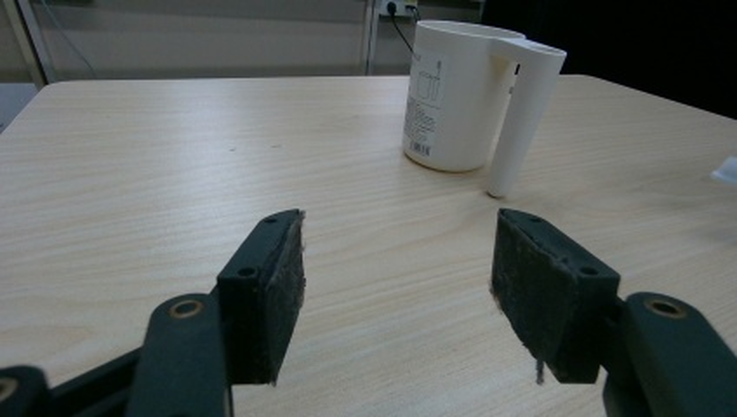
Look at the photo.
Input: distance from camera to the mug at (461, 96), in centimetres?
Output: 24.4 cm
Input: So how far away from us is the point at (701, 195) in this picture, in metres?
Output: 0.295 m
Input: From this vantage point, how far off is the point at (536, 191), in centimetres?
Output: 26.9 cm
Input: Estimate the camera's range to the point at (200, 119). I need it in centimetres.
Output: 31.7 cm
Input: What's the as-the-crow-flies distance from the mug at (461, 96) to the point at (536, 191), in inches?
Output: 3.5 in
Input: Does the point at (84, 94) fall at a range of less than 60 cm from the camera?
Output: yes
